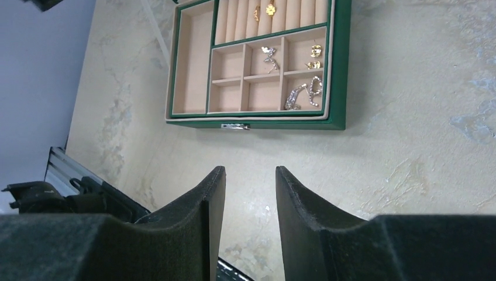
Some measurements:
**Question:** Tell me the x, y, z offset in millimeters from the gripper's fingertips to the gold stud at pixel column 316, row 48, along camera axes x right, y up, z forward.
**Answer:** (66, 114, 109)

